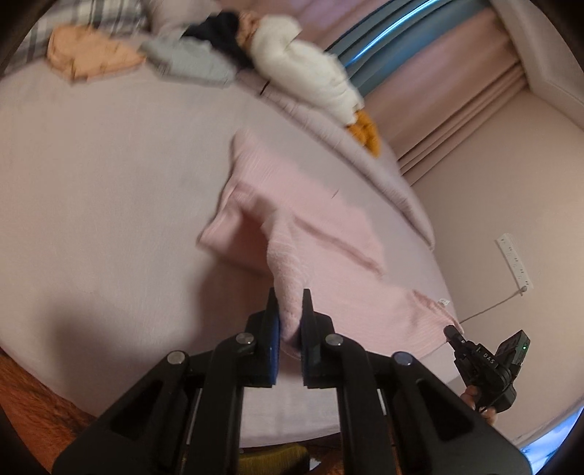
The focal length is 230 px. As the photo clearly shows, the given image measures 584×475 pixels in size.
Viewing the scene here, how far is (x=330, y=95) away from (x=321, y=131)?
120 mm

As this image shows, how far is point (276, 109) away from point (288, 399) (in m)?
0.661

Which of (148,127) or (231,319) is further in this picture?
(148,127)

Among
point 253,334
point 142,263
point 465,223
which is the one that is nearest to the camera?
point 253,334

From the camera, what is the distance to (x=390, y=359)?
69mm

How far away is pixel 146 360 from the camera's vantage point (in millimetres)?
107

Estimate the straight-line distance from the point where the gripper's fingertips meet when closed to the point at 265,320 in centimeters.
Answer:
4.2

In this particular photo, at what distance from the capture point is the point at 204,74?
14.18 inches

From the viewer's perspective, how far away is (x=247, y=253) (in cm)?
21.4

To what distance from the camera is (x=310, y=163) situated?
0.470 m

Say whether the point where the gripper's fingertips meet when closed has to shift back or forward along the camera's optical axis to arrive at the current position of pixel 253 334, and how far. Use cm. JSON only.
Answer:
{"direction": "back", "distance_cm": 4.8}

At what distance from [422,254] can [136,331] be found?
868mm

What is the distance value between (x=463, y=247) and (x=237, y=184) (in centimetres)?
134.7

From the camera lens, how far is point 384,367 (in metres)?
0.067

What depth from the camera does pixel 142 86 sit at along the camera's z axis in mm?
239

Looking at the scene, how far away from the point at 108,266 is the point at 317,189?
0.347m

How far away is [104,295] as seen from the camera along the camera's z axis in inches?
4.28

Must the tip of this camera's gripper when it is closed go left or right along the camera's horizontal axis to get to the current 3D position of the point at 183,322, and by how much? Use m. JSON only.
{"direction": "left", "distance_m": 0.079}

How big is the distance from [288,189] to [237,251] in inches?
5.89

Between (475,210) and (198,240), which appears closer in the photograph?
(198,240)

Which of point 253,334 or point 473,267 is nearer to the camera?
point 253,334

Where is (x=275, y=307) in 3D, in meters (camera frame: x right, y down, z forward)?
(-0.008, 0.032, 0.101)

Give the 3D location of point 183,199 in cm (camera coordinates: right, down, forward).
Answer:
(-10.7, -3.9, 20.0)

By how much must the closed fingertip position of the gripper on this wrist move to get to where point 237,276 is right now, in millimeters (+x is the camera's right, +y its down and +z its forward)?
(-50, -2, 67)

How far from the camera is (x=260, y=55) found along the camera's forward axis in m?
0.427

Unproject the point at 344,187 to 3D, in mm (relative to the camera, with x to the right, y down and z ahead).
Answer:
(128, -127, 530)

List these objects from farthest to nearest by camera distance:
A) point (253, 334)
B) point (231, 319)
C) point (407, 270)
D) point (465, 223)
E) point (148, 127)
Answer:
point (465, 223), point (407, 270), point (148, 127), point (231, 319), point (253, 334)
